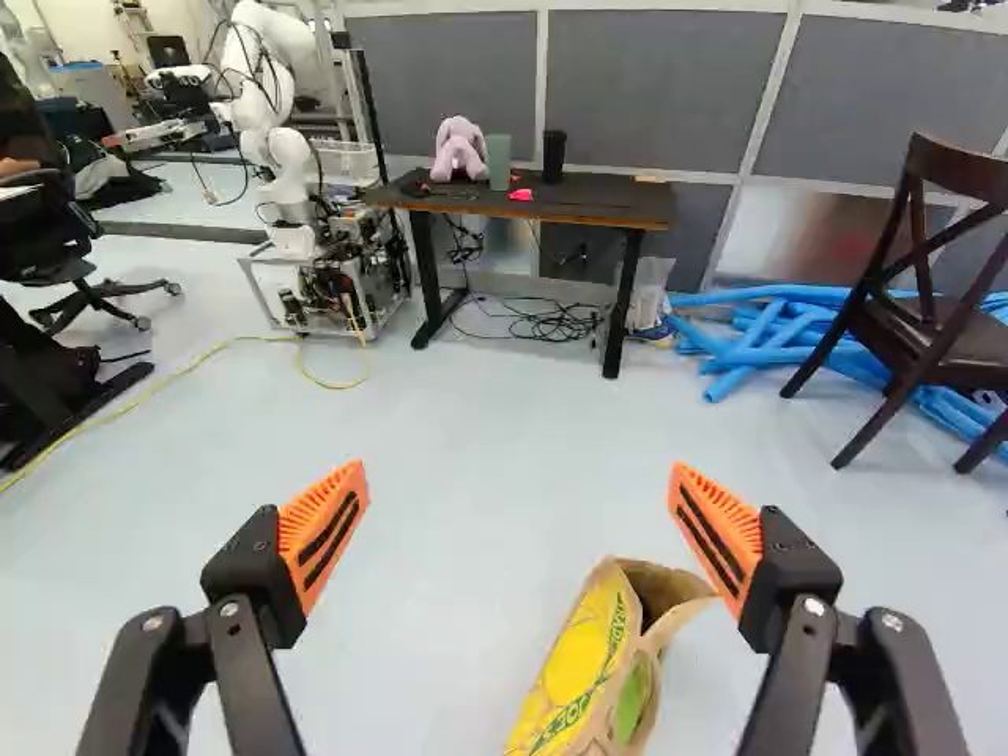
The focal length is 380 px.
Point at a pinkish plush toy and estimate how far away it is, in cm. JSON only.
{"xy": [462, 151], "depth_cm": 147.2}
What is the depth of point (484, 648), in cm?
84.9
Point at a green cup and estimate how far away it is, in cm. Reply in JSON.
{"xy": [496, 164], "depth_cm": 134.0}
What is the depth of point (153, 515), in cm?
107.8
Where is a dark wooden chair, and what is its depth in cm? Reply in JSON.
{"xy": [931, 301], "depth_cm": 94.5}
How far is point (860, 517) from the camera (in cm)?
108.1
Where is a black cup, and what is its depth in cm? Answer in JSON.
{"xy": [553, 155], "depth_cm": 141.1}
